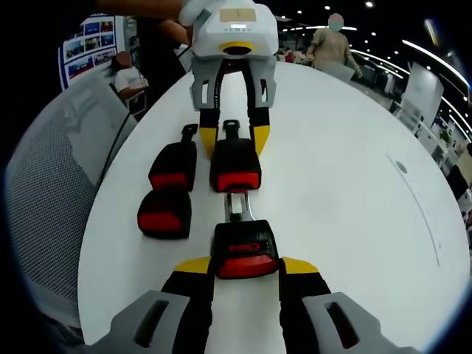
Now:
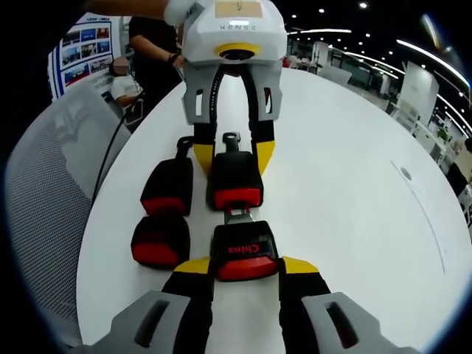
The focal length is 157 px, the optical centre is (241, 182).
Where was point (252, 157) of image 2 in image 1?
[250, 142]
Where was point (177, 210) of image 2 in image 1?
[181, 186]
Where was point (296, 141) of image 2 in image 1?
[294, 130]
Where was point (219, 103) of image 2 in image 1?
[222, 93]
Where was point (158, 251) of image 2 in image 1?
[163, 219]
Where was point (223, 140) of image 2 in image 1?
[224, 127]
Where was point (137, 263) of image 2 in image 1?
[142, 233]
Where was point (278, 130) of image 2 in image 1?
[277, 120]
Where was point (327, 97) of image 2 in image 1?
[328, 92]
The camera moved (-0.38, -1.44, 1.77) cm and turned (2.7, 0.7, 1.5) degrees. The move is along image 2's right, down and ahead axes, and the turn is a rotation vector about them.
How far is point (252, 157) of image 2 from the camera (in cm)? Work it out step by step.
Match in image 1: (250, 142)
Lens distortion: small
With the camera's turn undone = (250, 142) rotated by (-2.7, -0.7, -1.5) degrees = (247, 150)
Disparity in y = 150 − 157 = -7 px, too small to triangulate
Depth by eye ≈ 18.1 cm
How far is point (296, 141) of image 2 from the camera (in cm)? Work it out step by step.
Match in image 1: (294, 130)
Lens distortion: too large to triangulate
Depth by eye ≈ 25.5 cm
